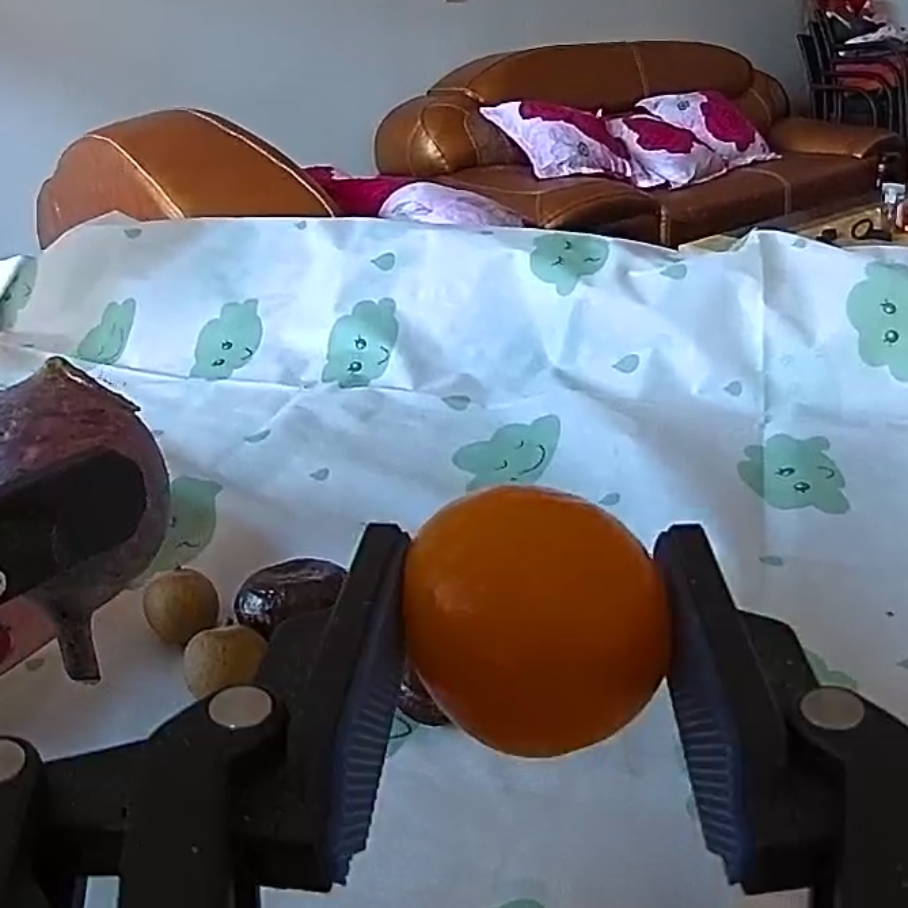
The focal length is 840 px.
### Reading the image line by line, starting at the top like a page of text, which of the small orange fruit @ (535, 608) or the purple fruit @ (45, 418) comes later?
the small orange fruit

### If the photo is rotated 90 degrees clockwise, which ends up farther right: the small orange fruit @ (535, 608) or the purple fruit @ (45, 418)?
the purple fruit

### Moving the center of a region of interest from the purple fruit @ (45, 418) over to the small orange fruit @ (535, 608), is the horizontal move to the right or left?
right

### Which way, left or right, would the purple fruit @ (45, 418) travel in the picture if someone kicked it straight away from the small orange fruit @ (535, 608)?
left

